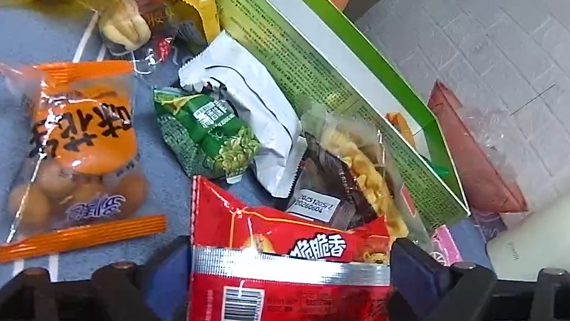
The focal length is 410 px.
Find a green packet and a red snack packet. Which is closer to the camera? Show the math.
Green packet: pixel (209, 135), depth: about 19.5 cm
Red snack packet: pixel (285, 283), depth: about 12.6 cm
Comparison: 12.6 < 19.5
Closer to the camera: red snack packet
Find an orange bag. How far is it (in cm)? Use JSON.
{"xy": [77, 152], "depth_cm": 11.3}
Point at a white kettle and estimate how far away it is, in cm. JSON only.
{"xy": [569, 223], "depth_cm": 46.2}
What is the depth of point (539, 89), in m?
0.685
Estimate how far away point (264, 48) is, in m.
0.270
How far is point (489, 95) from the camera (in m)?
0.769
